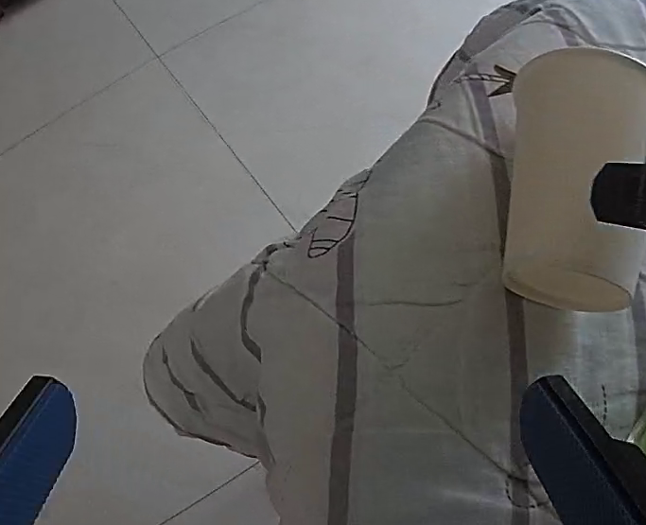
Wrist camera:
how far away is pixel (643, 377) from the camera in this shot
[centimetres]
22.2 centimetres
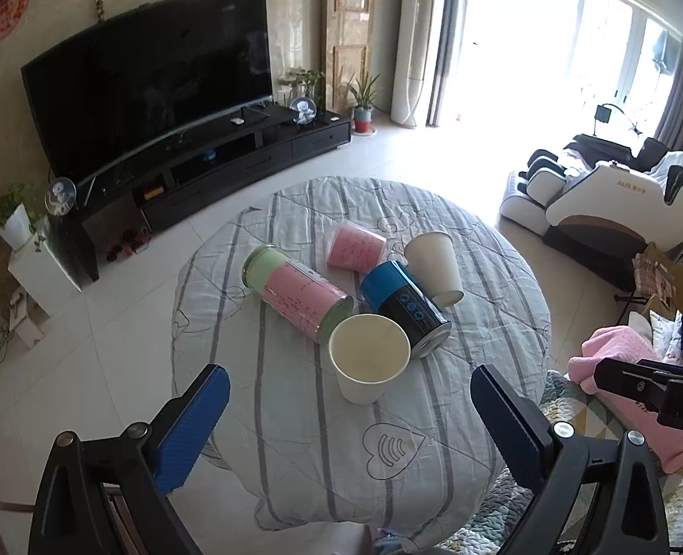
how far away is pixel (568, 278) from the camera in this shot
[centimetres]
137.2 centimetres
